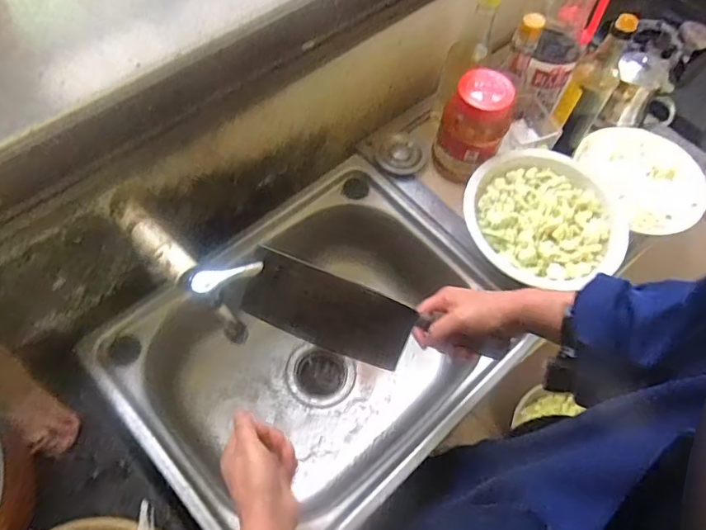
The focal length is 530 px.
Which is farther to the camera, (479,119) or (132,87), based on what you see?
(479,119)

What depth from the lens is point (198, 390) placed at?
2.654ft

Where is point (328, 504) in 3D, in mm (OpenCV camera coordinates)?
(-31, 301, 659)

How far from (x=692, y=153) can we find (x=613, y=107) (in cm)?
17.1

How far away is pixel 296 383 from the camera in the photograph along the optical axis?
0.849 meters

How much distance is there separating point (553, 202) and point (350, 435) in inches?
18.45

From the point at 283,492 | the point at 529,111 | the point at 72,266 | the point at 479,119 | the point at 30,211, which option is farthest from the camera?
the point at 529,111

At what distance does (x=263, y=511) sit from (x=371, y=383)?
1.410 feet

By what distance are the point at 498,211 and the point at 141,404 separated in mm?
544

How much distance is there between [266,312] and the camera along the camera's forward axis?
61.0cm

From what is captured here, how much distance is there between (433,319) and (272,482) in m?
0.231

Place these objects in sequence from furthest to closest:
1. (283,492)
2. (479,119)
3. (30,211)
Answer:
1. (479,119)
2. (30,211)
3. (283,492)

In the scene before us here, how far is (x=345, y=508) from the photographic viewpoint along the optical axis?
0.610 m

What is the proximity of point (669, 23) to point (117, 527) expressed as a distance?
4.365ft

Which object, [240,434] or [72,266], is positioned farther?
[72,266]

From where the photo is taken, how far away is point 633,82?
87.3cm

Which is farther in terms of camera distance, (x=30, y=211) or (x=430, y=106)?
(x=430, y=106)

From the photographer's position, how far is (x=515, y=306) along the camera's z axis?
1.760 ft

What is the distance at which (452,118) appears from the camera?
29.77 inches

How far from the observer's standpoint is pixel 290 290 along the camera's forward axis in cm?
58.2

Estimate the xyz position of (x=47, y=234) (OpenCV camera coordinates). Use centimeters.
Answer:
(-33.0, -3.3, 56.8)

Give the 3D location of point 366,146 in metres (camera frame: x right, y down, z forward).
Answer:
(0.022, -0.195, 0.867)

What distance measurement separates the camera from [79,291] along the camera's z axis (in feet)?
2.159
